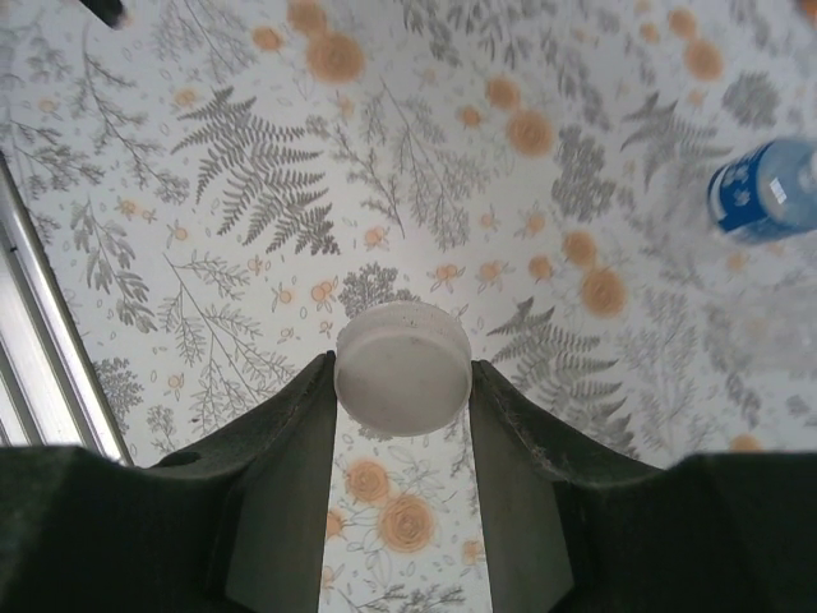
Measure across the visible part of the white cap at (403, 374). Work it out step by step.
Physical size: about 4.0 cm
Opposite edges: (403, 300), (403, 436)
Size in pixels = 436 - 300 = 136 px
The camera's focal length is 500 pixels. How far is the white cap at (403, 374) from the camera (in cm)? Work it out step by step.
Depth = focal length * physical size / size in pixels = 500 * 4.0 / 136 = 14.7 cm
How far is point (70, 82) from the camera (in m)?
0.37
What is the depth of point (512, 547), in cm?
8.9
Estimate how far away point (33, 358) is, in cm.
34.0
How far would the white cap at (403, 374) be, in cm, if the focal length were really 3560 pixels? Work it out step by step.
Depth = focal length * physical size / size in pixels = 3560 * 4.0 / 136 = 104.7 cm
